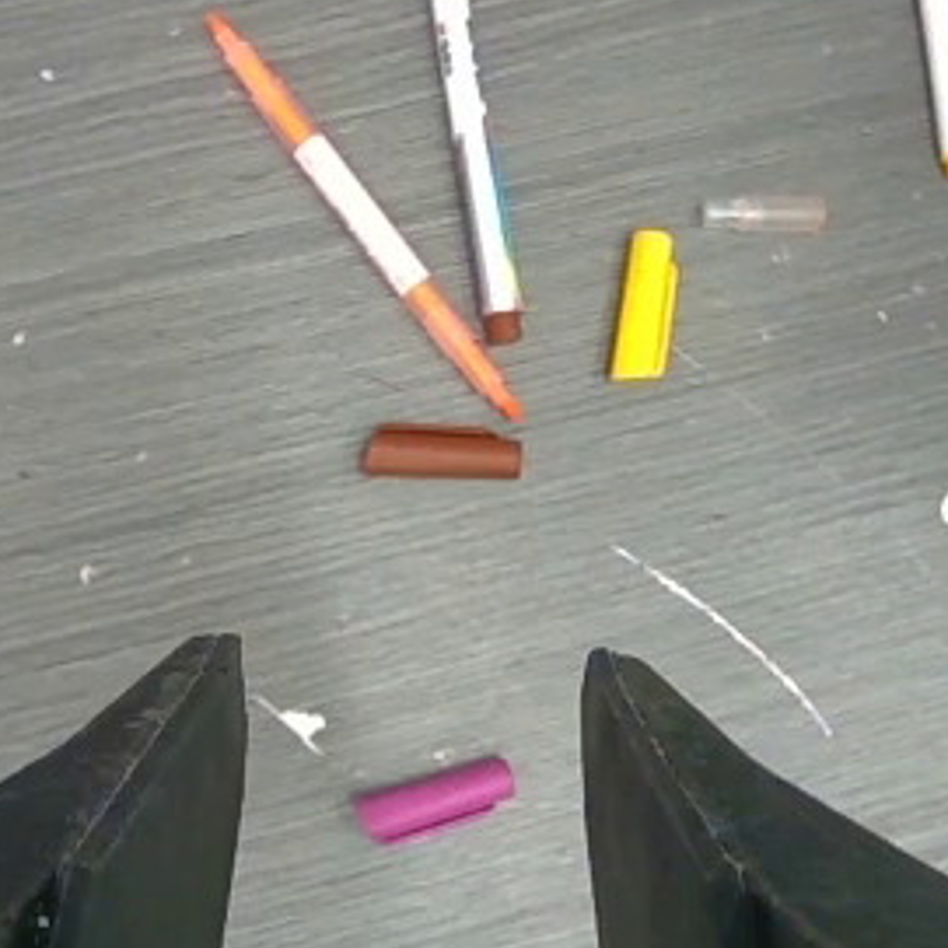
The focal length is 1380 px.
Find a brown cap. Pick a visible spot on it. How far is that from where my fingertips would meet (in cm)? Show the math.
Where the fingertips would meet: at (407, 667), depth ≈ 14.9 cm
Brown cap: at (442, 456), depth ≈ 36.2 cm
Forward = object depth − fingertip depth = 36.2 − 14.9 = 21.3 cm
Right of the fingertips ≈ 0.6 cm
Down from the fingertips ≈ -3.1 cm
Total distance = √(forward² + right² + down²) = √(21.3² + 0.6² + (-3.1)²) = 21.5 cm
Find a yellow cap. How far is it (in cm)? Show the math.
Position in the image: (641, 306)
Edges: (639, 378), (655, 228)
Apparent size = √((655 − 639)² + (378 − 228)²) = 151 px
Actual size ≈ 4.1 cm
Distance = focal length × actual size ÷ apparent size = 1380 × 4.1 ÷ 151 = 37.5 cm
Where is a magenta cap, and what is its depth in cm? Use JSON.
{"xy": [435, 792], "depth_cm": 35.7}
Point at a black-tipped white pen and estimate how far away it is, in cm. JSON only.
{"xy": [470, 106], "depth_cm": 37.1}
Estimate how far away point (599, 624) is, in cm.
37.3
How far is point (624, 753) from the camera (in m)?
0.114
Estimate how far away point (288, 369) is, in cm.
37.1
